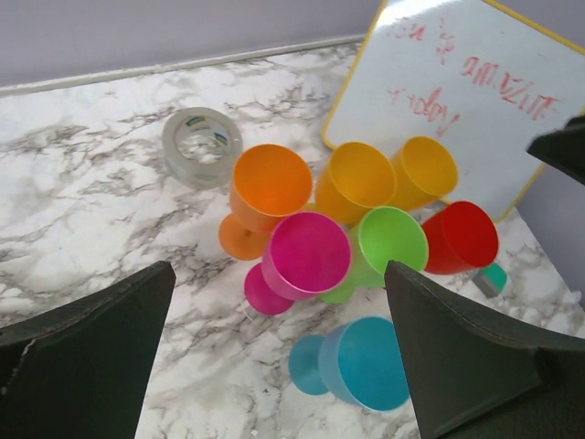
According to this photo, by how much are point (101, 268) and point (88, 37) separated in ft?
1.02

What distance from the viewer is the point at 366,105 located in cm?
56.0

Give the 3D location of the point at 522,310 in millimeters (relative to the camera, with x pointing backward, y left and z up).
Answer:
(-616, -394, -150)

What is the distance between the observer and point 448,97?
1.797ft

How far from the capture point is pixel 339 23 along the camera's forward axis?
695 millimetres

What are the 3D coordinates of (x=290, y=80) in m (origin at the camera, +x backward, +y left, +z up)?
(-0.644, 0.010, 0.258)

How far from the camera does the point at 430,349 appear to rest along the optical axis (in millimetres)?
102

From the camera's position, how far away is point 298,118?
0.62 meters

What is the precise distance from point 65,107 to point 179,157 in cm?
18.7

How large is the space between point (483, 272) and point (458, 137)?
22.6cm

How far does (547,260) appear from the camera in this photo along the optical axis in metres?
0.68

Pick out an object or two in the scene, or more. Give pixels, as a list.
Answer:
- blue glass [366,361]

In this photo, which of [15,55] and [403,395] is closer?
[403,395]

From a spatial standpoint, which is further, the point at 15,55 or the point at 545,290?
the point at 545,290

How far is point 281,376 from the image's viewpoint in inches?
17.89

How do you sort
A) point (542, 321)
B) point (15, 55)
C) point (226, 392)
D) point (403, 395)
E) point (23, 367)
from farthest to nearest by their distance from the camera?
point (542, 321) > point (15, 55) > point (226, 392) > point (403, 395) > point (23, 367)

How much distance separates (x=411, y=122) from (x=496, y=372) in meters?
0.55

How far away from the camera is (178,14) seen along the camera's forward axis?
20.10 inches
